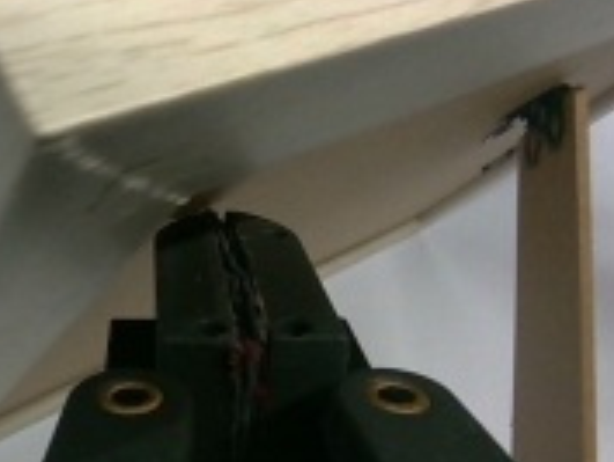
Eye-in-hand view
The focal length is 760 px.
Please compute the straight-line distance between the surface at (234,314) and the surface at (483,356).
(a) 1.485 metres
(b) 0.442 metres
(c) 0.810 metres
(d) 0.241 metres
(d)
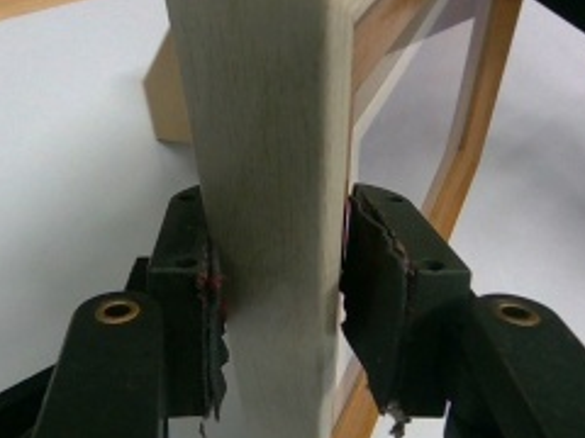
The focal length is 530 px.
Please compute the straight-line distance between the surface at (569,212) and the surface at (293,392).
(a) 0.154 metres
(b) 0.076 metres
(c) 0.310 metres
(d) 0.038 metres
(c)
